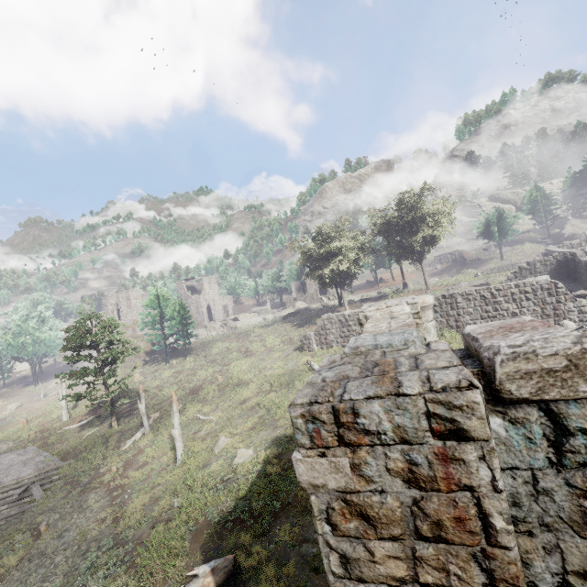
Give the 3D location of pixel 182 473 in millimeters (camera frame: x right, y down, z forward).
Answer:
(-5160, 8415, 13703)

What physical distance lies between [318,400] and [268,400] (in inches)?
682

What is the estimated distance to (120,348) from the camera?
21656 mm

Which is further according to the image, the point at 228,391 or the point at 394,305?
the point at 228,391

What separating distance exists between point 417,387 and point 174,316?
127 feet

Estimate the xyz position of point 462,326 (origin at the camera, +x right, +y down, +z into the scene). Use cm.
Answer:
(1113, 214, 1930)

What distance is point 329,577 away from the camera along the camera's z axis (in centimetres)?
220

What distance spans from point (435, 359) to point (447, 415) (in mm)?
631

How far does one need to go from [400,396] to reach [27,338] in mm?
64484

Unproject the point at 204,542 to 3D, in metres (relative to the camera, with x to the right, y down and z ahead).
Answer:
(-2.68, 7.53, 8.88)

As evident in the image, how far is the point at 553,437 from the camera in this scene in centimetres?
197

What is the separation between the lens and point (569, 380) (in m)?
1.87

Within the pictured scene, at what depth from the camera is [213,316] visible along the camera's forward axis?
63.9m

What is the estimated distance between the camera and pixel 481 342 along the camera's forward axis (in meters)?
2.19

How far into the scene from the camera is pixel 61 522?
538 inches

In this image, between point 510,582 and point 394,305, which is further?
point 394,305

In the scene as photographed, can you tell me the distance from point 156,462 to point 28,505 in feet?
22.5

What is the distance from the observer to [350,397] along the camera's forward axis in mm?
2066

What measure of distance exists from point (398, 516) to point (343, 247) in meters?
27.3

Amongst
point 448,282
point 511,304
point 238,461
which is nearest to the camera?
point 238,461

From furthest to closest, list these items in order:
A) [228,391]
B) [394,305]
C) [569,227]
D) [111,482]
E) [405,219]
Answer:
[569,227]
[405,219]
[228,391]
[111,482]
[394,305]

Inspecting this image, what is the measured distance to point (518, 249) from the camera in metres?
53.6

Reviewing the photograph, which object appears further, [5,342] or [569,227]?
[569,227]
